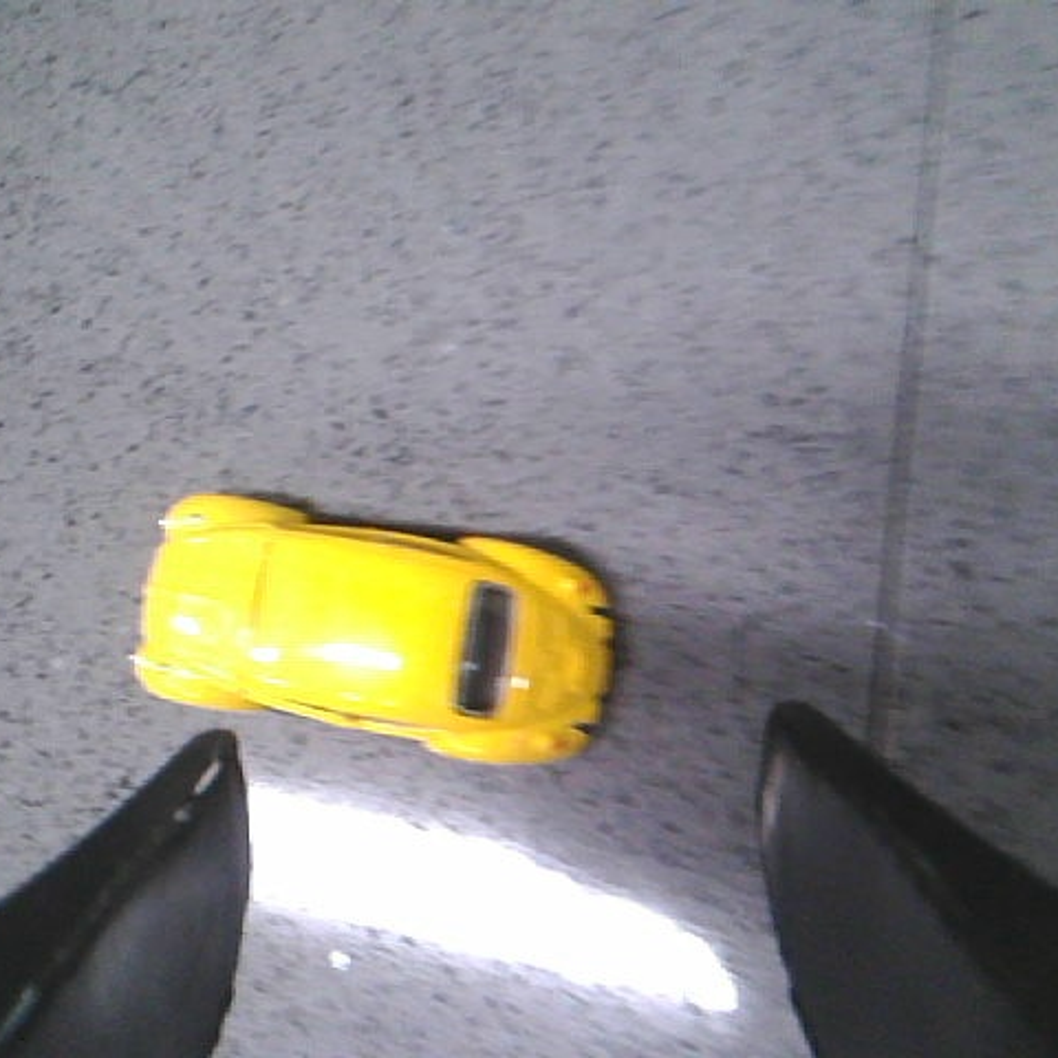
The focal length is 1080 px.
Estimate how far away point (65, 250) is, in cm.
29.1
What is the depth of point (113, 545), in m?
0.27
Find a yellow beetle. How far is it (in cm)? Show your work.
Pixel: (463, 644)
Edge pixels: (143, 592), (608, 670)
Span in pixels = √((608 − 143)² + (670 − 592)²) = 471 px
Physical span ≈ 10.3 cm
Distance = focal length × physical span / span in pixels = 1080 × 10.3 / 471 = 23.6 cm
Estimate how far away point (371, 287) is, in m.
0.27
